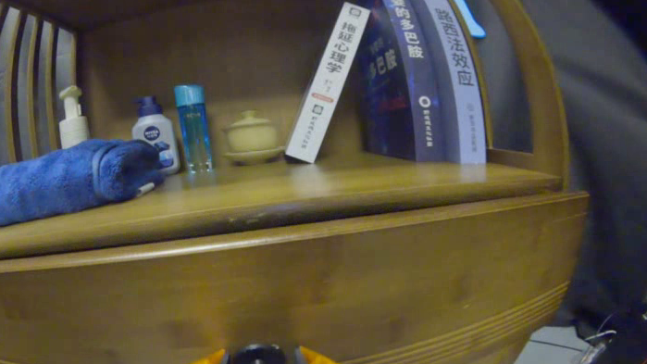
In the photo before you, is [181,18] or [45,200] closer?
[45,200]

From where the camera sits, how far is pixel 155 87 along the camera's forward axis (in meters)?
0.429

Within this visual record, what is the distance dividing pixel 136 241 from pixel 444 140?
29.3 cm

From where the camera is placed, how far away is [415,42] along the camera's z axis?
0.289 m

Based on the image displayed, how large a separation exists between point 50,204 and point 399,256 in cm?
24.6

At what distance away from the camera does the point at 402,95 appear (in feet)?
1.033

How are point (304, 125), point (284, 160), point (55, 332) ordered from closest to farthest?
point (55, 332) < point (304, 125) < point (284, 160)

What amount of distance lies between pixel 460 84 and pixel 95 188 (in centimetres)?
33.7

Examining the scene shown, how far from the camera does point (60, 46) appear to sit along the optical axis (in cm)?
31.6

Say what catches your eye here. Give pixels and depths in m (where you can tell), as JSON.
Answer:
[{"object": "white bottle", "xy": [155, 131], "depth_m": 0.372}, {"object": "blue bottle", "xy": [192, 126], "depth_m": 0.375}, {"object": "pump bottle", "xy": [72, 120], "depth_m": 0.312}, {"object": "countertop", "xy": [313, 194]}, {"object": "rolled blue towel", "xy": [62, 181], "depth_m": 0.163}, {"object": "small lidded pot", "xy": [253, 137], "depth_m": 0.376}]

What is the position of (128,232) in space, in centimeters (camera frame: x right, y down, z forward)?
(-9.5, 2.5, 12.4)

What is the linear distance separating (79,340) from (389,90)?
0.392 metres

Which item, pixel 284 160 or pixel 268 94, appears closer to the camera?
pixel 284 160

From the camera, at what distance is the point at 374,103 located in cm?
40.5

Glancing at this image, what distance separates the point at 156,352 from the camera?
0.371ft

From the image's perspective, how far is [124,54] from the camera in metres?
0.404

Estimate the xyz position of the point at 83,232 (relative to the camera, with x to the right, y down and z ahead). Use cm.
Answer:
(-12.4, 2.5, 12.0)

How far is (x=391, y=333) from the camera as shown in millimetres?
151
